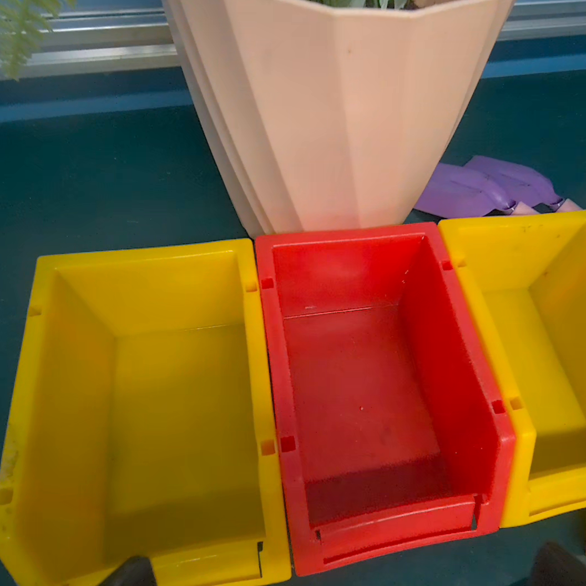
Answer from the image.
<question>In a left-to-right scan of the image, is the red bin at 394,427 met before or after the midpoint?</question>
<answer>after</answer>
<question>What sign is the yellow bin at 139,464's horizontal offset from centre if leftward counts as positive, negative or positive?</question>
<answer>positive</answer>
<question>If I pad the canvas so the yellow bin at 139,464 ends up centred, which side needs the extra padding, left or right?</question>
<answer>left</answer>
